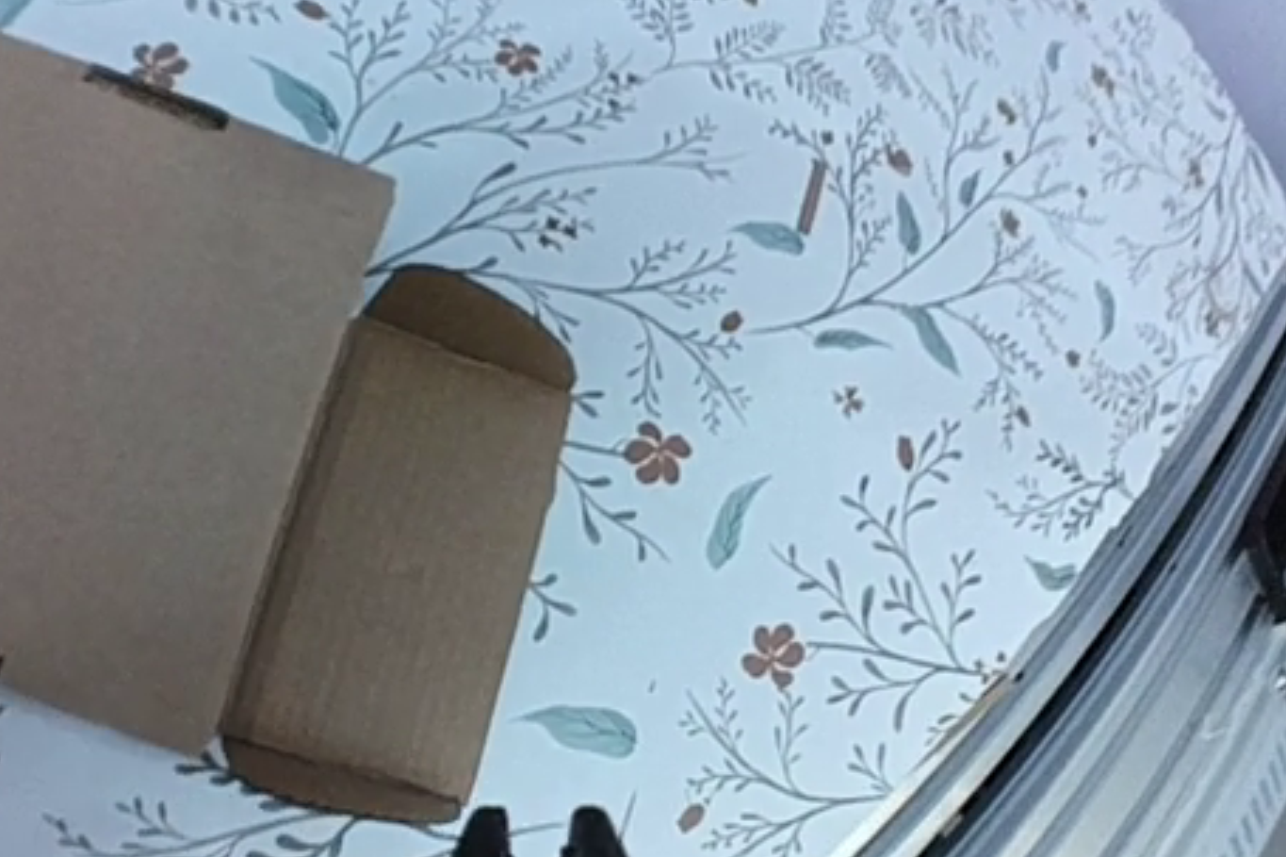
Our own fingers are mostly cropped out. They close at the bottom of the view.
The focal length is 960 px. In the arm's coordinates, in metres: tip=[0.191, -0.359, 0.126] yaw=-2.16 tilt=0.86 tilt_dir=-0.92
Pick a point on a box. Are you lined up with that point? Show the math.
Box: pixel (66, 422)
Going straight down, the gripper lands at: (348, 770)
Gap right in the image: about -0.061 m
Gap up in the image: about 0.057 m
Image right, in the arm's axes = (cos(yaw), sin(yaw)) = (cos(-2.16), sin(-2.16)) = (-0.556, -0.831)
Image up, in the arm's axes = (-sin(yaw), cos(yaw)) = (0.831, -0.556)
Move = gap right * image right + gap up * image up = -0.061 * (-0.556, -0.831) + 0.057 * (0.831, -0.556) = (0.081, 0.019) m
Goal = tip + move = (0.191, -0.359) + (0.081, 0.019) = (0.272, -0.340) m
Length of the move = sqrt(0.081^2 + 0.019^2) = 0.083 m
Lined up (within 0.02 m)? 0.083 >= 0.02, so no
